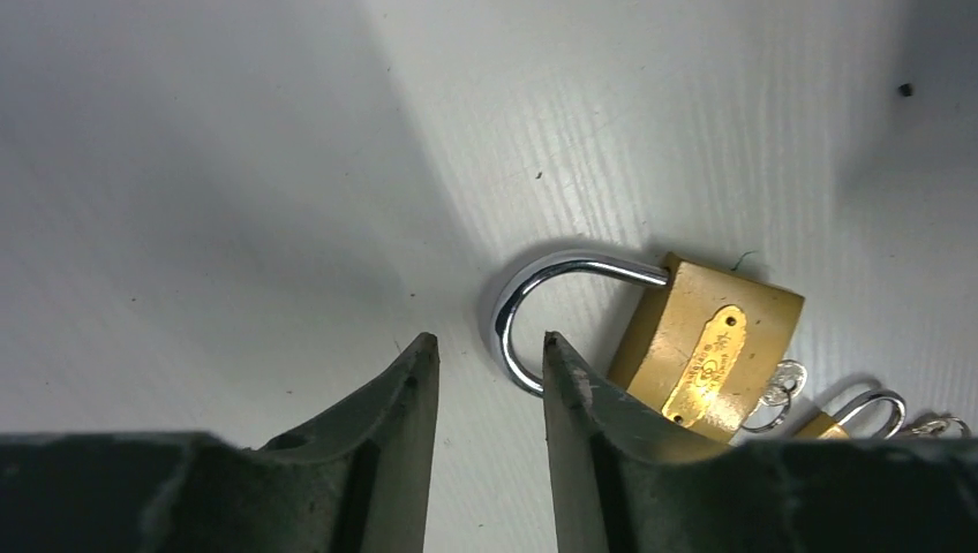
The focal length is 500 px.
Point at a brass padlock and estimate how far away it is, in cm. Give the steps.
Pixel: (711, 327)
Opposite edges: (634, 314), (772, 374)
Size in the image = √((772 - 634)² + (374 - 314)²) = 150 px
Physical size ≈ 5.2 cm
Distance = focal length × physical size / size in the image = 500 × 5.2 / 150 = 17.3 cm
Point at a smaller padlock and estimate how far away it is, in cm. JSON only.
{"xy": [826, 425], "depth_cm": 20.6}
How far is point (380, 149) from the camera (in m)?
0.138
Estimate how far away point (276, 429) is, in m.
0.167
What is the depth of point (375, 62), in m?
0.130
